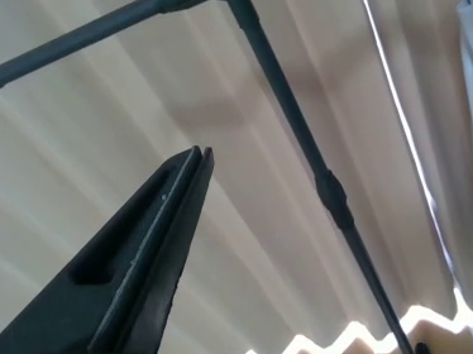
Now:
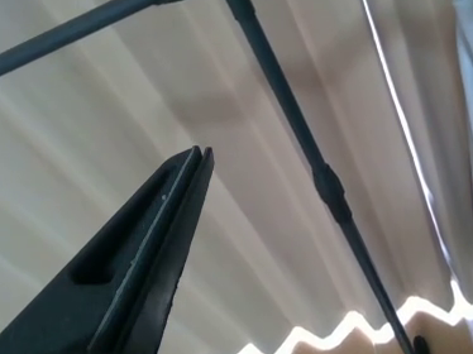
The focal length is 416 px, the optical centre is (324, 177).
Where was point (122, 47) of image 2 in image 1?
[123, 53]
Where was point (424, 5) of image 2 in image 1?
[425, 13]
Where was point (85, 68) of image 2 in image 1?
[90, 74]
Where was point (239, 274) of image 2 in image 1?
[241, 279]
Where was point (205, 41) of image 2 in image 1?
[209, 47]
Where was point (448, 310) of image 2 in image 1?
[451, 318]
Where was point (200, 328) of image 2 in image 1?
[201, 332]
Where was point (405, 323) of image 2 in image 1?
[408, 331]
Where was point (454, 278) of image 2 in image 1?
[457, 286]
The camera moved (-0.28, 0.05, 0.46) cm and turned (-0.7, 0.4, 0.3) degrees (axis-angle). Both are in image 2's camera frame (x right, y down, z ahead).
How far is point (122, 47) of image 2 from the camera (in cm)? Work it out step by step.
Match in image 1: (123, 53)
Lens distortion: small
Corrected for the turn = (123, 53) rotated by (0.7, -0.4, -0.3) degrees = (118, 48)
Disparity in x = 118 − 122 = -4 px, too small to triangulate
Depth ≈ 67.8 cm
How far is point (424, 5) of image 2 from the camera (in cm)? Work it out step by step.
Match in image 1: (425, 13)
Lens distortion: small
Corrected for the turn = (425, 13) rotated by (0.7, -0.4, -0.3) degrees = (422, 7)
Disparity in x = 422 − 424 = -2 px, too small to triangulate
Depth ≈ 64.4 cm
